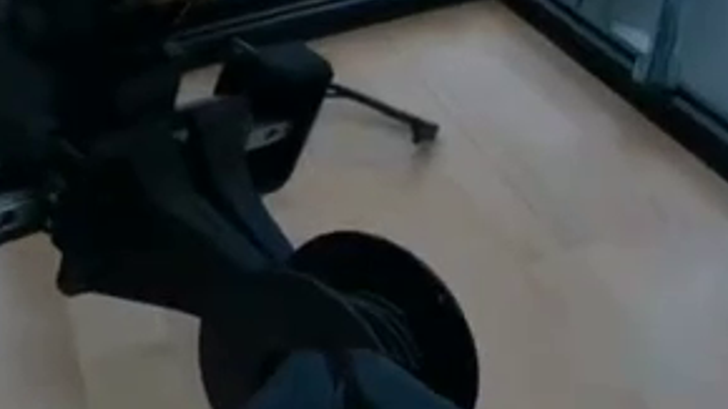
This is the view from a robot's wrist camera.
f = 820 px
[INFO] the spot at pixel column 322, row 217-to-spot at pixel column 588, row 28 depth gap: 112 mm
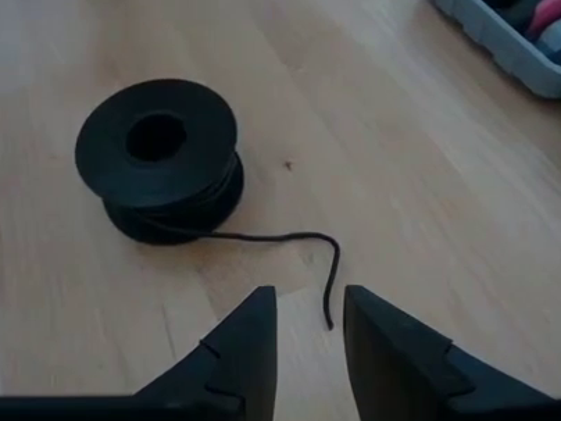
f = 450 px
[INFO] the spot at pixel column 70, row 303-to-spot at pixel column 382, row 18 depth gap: 90 mm
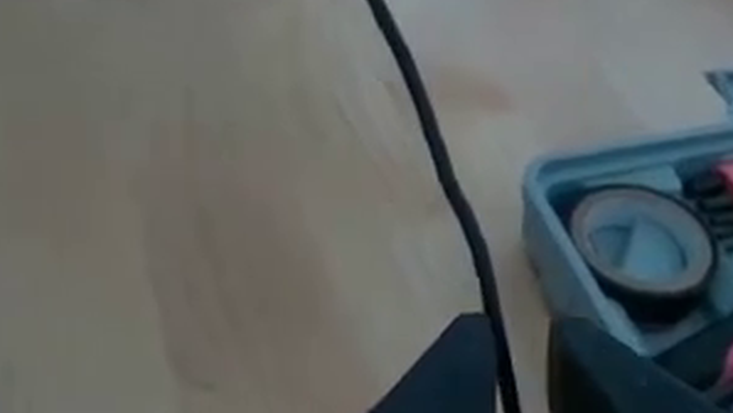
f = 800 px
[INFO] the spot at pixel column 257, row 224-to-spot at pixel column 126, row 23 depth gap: 53 mm
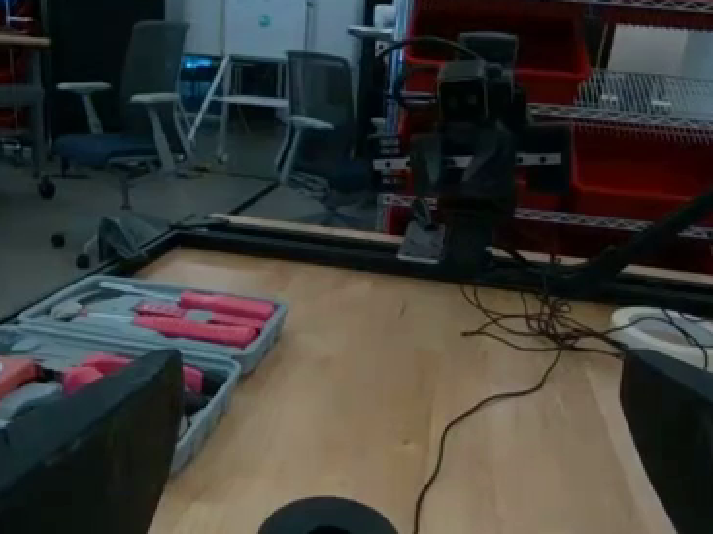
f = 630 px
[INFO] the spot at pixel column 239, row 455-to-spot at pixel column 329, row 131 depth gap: 3075 mm
